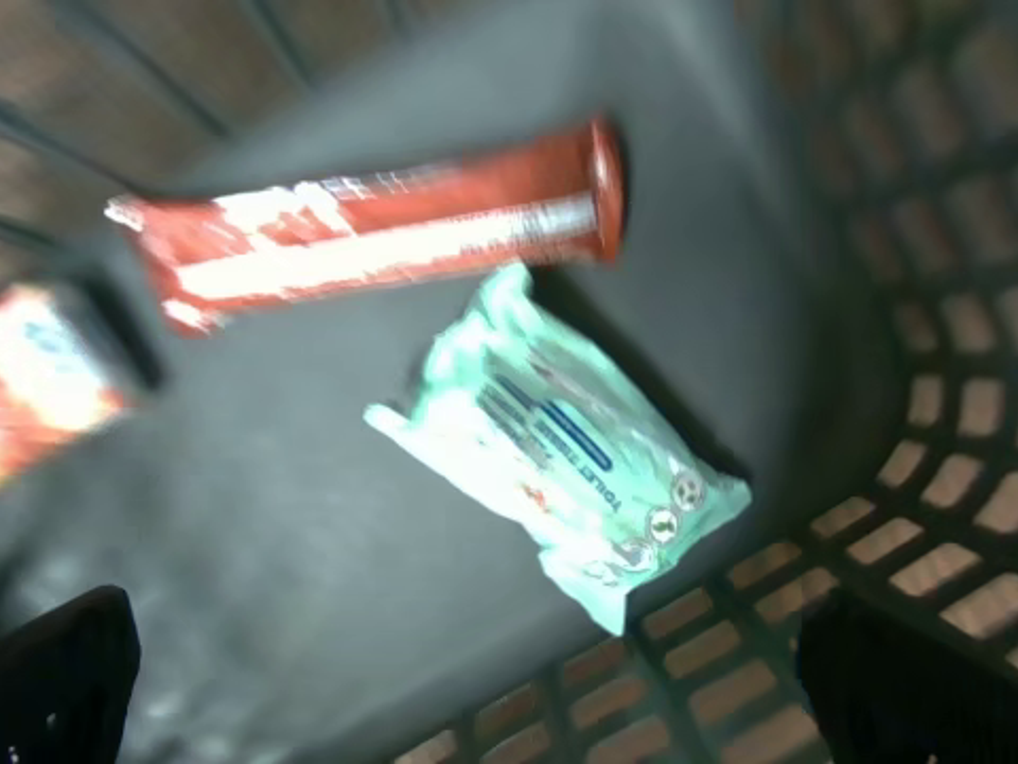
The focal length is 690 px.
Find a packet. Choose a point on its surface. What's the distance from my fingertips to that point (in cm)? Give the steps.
Where the fingertips would meet: at (461, 628), depth ≈ 9.5 cm
Packet: at (308, 240), depth ≈ 25.0 cm
Ahead = object depth - fingertip depth = 25.0 - 9.5 = 15.5 cm
Right of the fingertips ≈ -5.7 cm
Down from the fingertips ≈ -8.6 cm
Distance = √(ahead² + right² + down²) = √(15.5² + (-5.7)² + (-8.6)²) = 18.6 cm
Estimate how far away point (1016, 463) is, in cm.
20.2
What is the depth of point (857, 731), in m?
0.08
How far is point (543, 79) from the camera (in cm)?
26.4
